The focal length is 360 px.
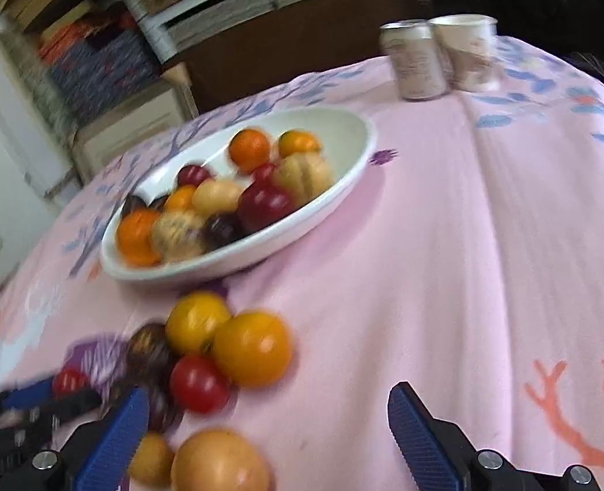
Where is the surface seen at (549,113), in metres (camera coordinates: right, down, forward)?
(0.227, -0.128, 0.251)

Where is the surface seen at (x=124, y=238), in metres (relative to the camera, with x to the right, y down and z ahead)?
(-0.138, -0.009, 0.254)

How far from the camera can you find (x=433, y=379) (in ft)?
0.448

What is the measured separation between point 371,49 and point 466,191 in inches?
38.83

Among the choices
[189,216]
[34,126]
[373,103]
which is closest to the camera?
[189,216]

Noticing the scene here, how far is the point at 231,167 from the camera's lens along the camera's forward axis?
369 millimetres

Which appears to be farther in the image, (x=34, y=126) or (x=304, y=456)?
(x=34, y=126)

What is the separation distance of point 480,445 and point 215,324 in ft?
0.448

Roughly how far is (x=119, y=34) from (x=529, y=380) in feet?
5.548

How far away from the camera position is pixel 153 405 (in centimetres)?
15.4

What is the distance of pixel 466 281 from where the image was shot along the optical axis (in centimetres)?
16.9

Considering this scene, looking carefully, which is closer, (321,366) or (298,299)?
(321,366)

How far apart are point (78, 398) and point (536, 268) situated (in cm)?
25.8

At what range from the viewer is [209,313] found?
177mm

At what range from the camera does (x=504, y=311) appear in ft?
0.484

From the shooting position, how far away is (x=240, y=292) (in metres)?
0.225

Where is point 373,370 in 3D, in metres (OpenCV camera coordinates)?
(0.033, 0.056, 0.152)

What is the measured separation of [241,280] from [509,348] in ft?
0.548

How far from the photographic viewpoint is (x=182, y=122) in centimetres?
119.0

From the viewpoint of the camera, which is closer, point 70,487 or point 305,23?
point 70,487

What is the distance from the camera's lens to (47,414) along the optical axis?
142 millimetres

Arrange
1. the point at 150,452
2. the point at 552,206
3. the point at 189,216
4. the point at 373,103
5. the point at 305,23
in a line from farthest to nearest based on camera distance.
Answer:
the point at 305,23 → the point at 373,103 → the point at 189,216 → the point at 552,206 → the point at 150,452

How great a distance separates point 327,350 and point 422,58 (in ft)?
1.080
